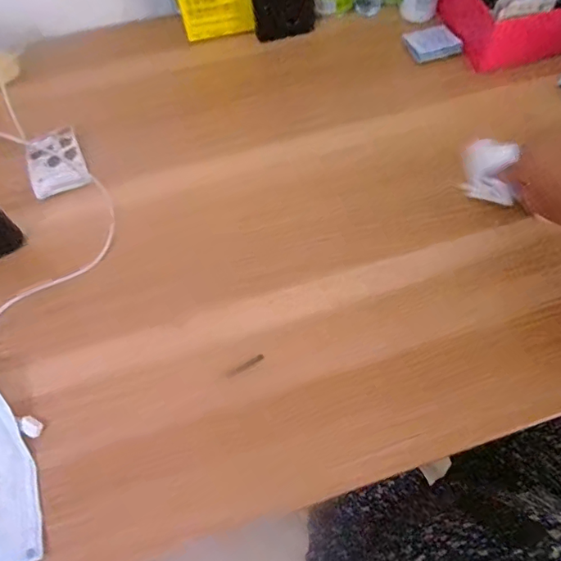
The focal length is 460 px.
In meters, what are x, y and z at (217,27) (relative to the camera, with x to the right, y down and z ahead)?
(-0.068, -0.285, 0.594)

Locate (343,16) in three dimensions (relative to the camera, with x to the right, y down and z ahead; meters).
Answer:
(0.081, -0.312, 0.609)

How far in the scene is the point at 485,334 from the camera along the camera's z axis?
42.6cm

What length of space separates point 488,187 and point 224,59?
35.0 cm

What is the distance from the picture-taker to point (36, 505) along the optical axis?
353mm

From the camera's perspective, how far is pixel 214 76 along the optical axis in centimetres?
60.3

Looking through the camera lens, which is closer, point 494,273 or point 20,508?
point 20,508

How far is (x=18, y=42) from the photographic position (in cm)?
58.8

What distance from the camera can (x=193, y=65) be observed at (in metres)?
0.603

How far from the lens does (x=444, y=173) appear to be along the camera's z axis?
48.3cm

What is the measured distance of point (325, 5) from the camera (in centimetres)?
59.1

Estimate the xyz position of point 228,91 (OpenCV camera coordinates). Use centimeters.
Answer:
(-5.7, -21.9, 60.2)

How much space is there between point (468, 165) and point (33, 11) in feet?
1.655

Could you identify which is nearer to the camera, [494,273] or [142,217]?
[494,273]

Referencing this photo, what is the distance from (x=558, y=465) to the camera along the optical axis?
0.510 meters

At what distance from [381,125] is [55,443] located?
0.463 m

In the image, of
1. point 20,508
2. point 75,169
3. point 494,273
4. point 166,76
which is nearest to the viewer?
point 20,508

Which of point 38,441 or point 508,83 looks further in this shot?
point 508,83

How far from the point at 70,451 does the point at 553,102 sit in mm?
596

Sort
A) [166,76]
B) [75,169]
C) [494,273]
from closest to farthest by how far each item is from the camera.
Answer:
1. [494,273]
2. [75,169]
3. [166,76]

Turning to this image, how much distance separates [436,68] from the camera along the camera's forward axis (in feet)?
1.895

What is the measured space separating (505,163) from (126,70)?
0.439 metres

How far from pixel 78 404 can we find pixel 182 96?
378mm
